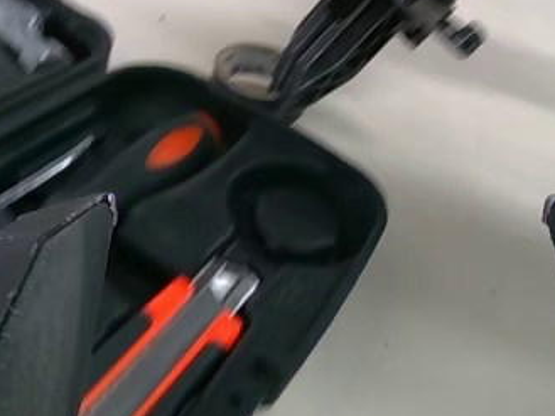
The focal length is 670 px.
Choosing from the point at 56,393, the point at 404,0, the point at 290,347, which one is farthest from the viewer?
the point at 404,0

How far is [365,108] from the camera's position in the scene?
1.128 ft

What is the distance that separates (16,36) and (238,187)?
130 millimetres

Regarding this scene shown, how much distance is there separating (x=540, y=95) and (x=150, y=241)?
0.28m

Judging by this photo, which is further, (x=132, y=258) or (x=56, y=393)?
(x=132, y=258)

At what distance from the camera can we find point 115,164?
0.819ft

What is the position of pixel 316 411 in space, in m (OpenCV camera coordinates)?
(0.013, 0.066, 0.219)

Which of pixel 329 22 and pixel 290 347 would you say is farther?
pixel 329 22

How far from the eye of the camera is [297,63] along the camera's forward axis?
0.990ft

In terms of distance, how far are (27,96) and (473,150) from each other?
0.21 m

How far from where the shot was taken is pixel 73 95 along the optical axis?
269mm

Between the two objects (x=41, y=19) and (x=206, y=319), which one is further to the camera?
(x=41, y=19)

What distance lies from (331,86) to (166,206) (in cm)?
11.0

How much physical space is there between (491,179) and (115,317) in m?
0.20

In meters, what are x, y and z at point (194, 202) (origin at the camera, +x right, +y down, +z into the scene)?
(-0.030, -0.002, 0.247)

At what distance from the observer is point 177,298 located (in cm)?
21.7

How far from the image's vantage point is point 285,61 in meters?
0.31

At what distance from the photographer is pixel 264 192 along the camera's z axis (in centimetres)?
26.2

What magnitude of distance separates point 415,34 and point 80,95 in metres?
0.15

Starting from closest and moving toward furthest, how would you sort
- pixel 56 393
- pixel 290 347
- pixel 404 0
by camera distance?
pixel 56 393 → pixel 290 347 → pixel 404 0

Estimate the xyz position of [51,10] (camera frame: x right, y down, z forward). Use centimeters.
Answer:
(-10.9, -9.5, 31.7)

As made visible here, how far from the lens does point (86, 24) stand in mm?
316

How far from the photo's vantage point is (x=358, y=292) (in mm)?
260
